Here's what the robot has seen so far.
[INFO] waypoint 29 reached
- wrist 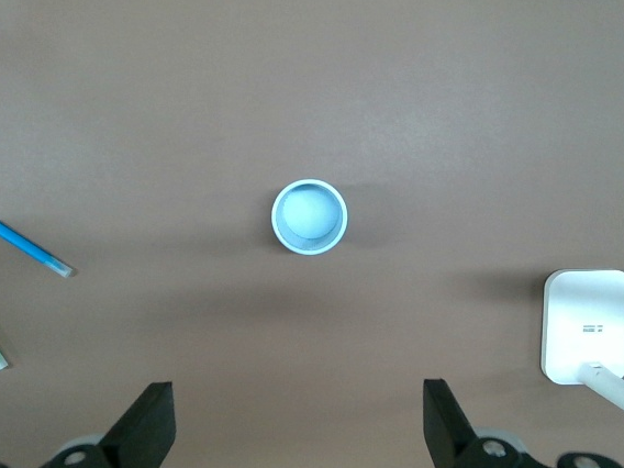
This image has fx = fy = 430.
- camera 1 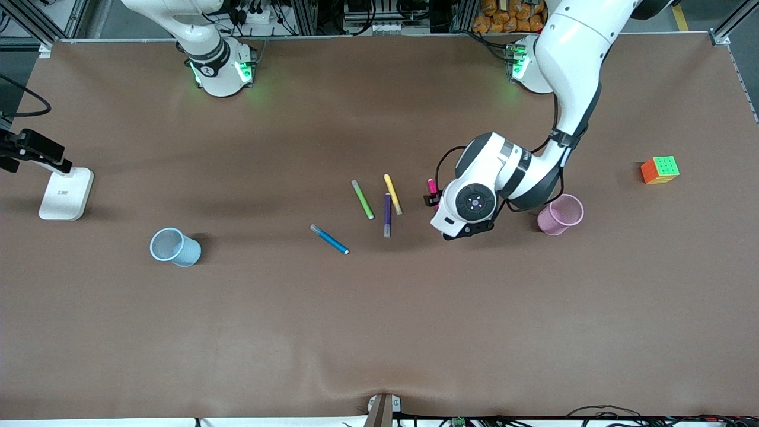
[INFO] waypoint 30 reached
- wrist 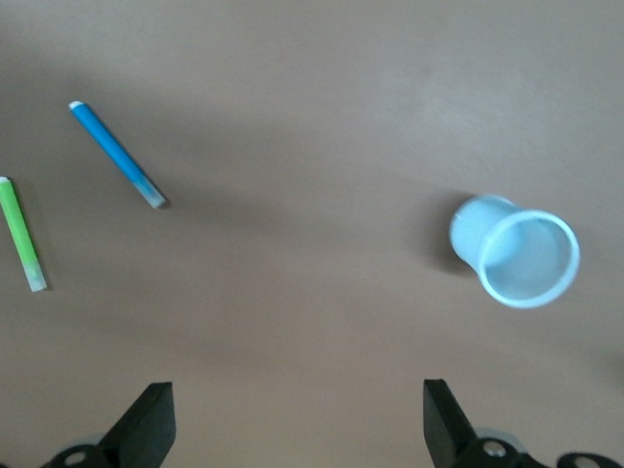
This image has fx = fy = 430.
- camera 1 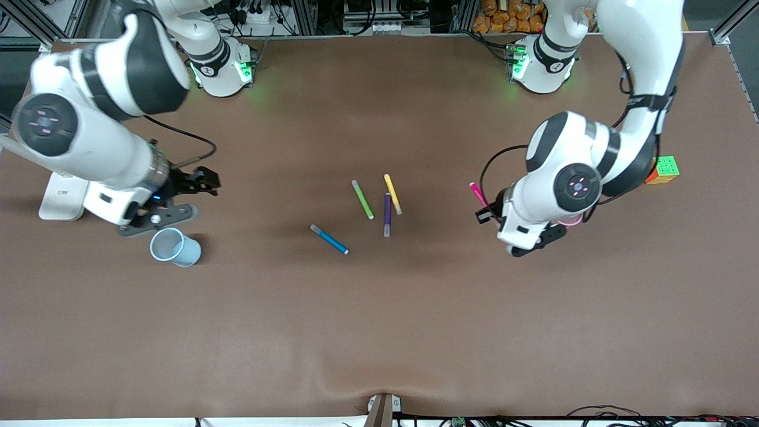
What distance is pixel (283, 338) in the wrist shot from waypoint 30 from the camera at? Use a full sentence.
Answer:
The camera depth at pixel (283, 338) in the wrist shot from waypoint 30 is 20.1 inches.
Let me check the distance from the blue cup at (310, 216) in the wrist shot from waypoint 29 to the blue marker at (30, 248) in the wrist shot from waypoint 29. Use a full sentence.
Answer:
Measured in 3D, the distance from the blue cup at (310, 216) in the wrist shot from waypoint 29 to the blue marker at (30, 248) in the wrist shot from waypoint 29 is 15.8 inches.
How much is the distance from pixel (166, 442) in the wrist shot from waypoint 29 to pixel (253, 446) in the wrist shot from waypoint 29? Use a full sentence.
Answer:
In the real scene, pixel (166, 442) in the wrist shot from waypoint 29 and pixel (253, 446) in the wrist shot from waypoint 29 are separated by 22.5 inches, point to point.
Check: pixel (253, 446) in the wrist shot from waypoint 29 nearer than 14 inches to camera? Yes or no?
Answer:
no
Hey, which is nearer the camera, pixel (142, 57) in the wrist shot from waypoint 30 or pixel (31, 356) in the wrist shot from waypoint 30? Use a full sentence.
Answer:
Between pixel (142, 57) in the wrist shot from waypoint 30 and pixel (31, 356) in the wrist shot from waypoint 30, the lens is nearest to pixel (142, 57) in the wrist shot from waypoint 30.
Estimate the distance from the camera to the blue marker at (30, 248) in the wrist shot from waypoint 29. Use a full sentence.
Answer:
The range from the camera to the blue marker at (30, 248) in the wrist shot from waypoint 29 is 24.2 inches.
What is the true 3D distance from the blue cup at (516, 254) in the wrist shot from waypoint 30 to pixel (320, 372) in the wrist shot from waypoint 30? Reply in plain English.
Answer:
Straight-line distance, the blue cup at (516, 254) in the wrist shot from waypoint 30 to pixel (320, 372) in the wrist shot from waypoint 30: 10.6 inches.
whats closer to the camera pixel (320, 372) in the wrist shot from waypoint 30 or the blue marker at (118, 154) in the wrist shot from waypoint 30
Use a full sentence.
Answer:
Of pixel (320, 372) in the wrist shot from waypoint 30 and the blue marker at (118, 154) in the wrist shot from waypoint 30, the shallower in depth is the blue marker at (118, 154) in the wrist shot from waypoint 30.
